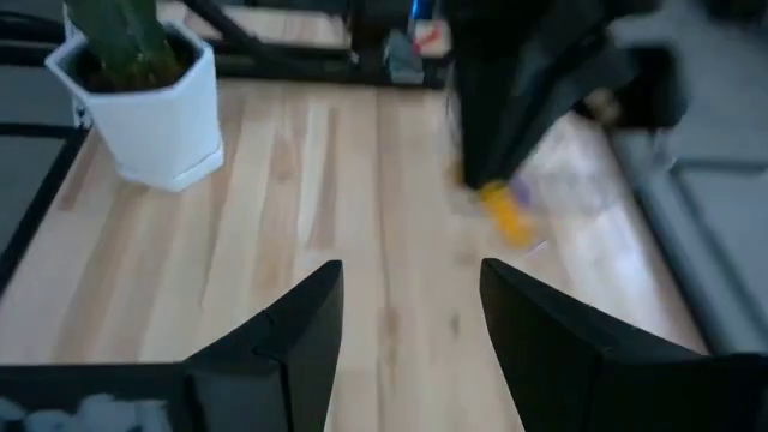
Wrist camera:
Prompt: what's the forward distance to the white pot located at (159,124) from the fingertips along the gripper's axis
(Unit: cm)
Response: around 29.1 centimeters

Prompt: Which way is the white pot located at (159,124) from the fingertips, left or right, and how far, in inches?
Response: 9.0 inches to the left

